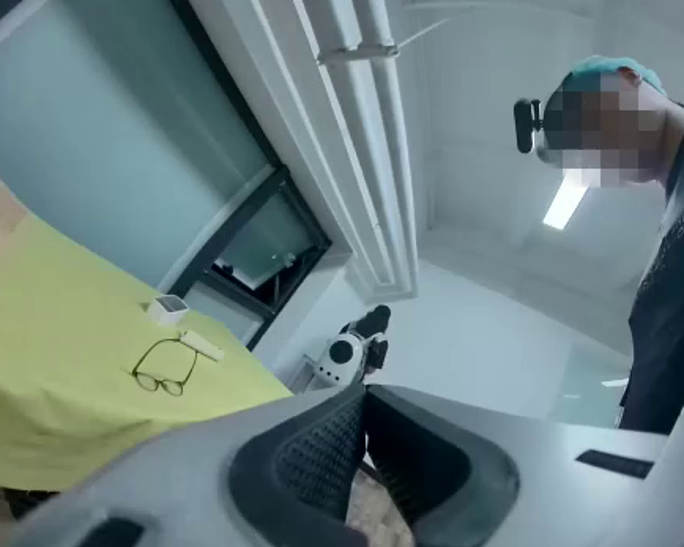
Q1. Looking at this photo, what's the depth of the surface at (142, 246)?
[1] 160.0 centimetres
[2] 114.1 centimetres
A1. [2] 114.1 centimetres

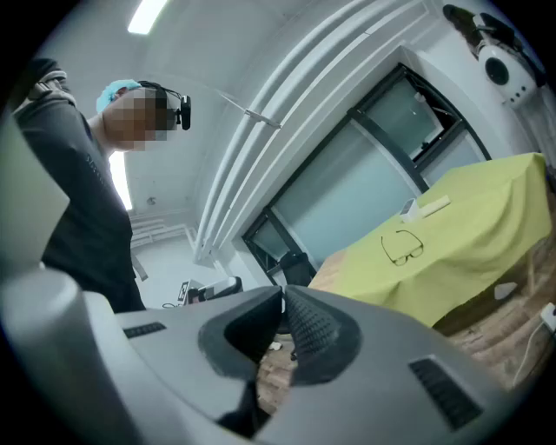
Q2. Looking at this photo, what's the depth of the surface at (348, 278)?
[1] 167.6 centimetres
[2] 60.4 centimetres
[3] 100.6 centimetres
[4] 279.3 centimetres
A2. [2] 60.4 centimetres

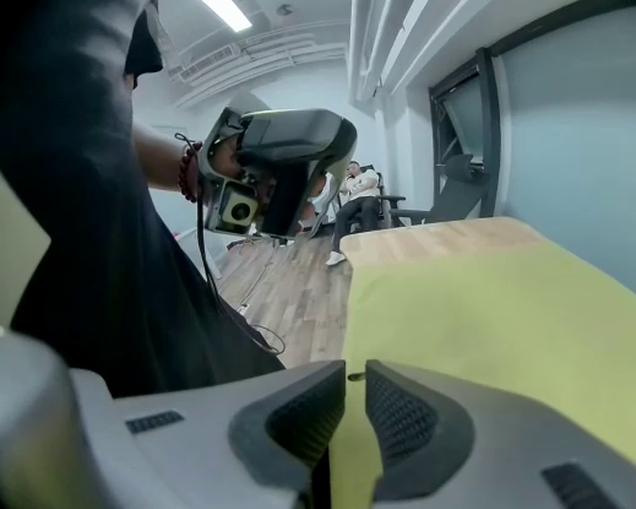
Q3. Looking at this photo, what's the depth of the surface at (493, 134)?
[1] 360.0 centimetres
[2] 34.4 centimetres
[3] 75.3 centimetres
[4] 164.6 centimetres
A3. [3] 75.3 centimetres

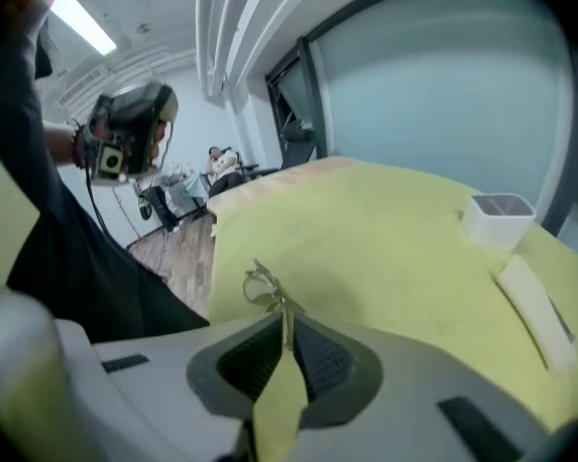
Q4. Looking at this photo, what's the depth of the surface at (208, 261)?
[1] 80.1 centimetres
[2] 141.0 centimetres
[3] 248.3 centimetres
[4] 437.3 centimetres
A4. [2] 141.0 centimetres

